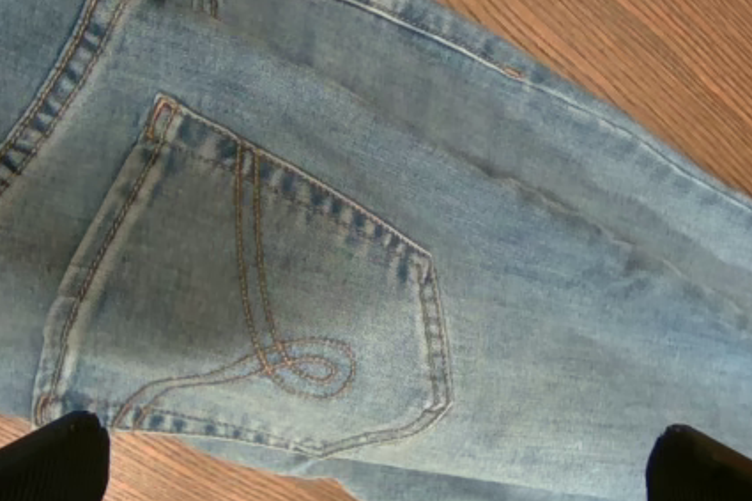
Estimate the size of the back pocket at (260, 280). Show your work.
True span ≈ 17.2 cm
Edge pixels: (70, 253), (444, 306)
Span in pixels = √((444 - 70)² + (306 - 253)²) = 378 px
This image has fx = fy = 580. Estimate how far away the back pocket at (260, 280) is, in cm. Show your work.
Depth = focal length × true span / span in pixels = 580 × 17.2 / 378 = 26.4 cm
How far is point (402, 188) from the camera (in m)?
0.273
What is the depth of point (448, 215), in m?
0.279
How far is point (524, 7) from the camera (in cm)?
26.8
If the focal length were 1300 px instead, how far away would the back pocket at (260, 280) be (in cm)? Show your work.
Depth = focal length × true span / span in pixels = 1300 × 17.2 / 378 = 59.2 cm
